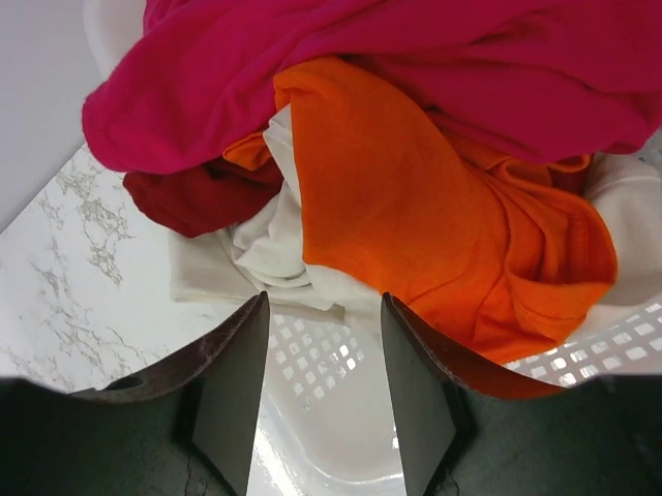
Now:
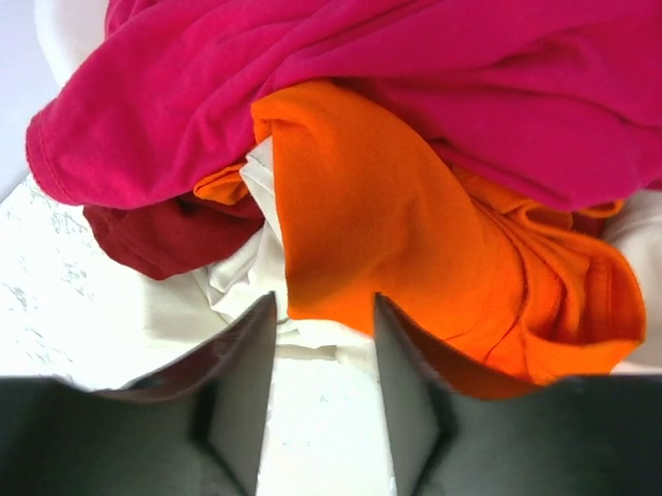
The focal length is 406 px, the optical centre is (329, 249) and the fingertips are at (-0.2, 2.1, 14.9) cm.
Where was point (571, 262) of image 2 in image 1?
[549, 215]
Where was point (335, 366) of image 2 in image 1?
[344, 329]
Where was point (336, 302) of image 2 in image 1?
[344, 249]
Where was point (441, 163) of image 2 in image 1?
[434, 128]
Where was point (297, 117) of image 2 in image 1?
[311, 85]
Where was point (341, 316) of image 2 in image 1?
[349, 265]
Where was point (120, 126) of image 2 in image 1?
[160, 102]
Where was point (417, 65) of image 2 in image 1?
[411, 43]
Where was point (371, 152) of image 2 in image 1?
[373, 114]
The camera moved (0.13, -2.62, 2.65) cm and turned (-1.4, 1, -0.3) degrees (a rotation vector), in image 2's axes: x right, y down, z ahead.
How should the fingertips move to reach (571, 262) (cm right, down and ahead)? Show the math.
Same point in image 1: (549, 215)
Lens distortion: small
Corrected for the turn = (549, 215) rotated by (1.4, -1, 0.3) degrees = (541, 206)
Parallax in y = 206 - 262 = -56 px
Pixels from centre = 206 - 249 = -43 px
Depth = (focal length * move down - pixels from centre * move ahead) / parallax = (406 * (-2.62) - (-43) * 2.65) / (-56) = (-1063.72 - (-113.95)) / (-56) = -949.77 / (-56) = 17.0 cm
Right of the camera = (x - centre x) * depth / focal length = (571 - 329) * 17.0 / 406 = 10.1 cm
Down from the camera = (y - centre y) * depth / focal length = (262 - 249) * 17.0 / 406 = 0.5 cm
From the fingertips = (right, down, depth) - fingertips = (10.1, 0.5, 17.0) - (-0.2, 2.1, 14.9) = (10.3, -1.6, 2.1) cm
Would closing now pinch that exact spot? no
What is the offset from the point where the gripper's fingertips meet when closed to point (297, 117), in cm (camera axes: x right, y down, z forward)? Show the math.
Same point in image 1: (311, 85)
Lens distortion: small
Corrected for the turn = (311, 85) rotated by (1.4, -1, 0.3) degrees = (305, 73)
Parallax in y = 73 - 117 = -44 px
Pixels from centre = 73 - 249 = -176 px
Depth = (focal length * move down - pixels from centre * move ahead) / parallax = (406 * (-2.62) - (-176) * 2.65) / (-44) = (-1063.72 - (-466.4)) / (-44) = -597.32 / (-44) = 13.6 cm
Right of the camera = (x - centre x) * depth / focal length = (297 - 329) * 13.6 / 406 = -1.1 cm
Down from the camera = (y - centre y) * depth / focal length = (117 - 249) * 13.6 / 406 = -4.4 cm
From the fingertips = (right, down, depth) - fingertips = (-1.1, -4.4, 13.6) - (-0.2, 2.1, 14.9) = (-0.9, -6.5, -1.3) cm
Would closing now pinch that exact spot? no
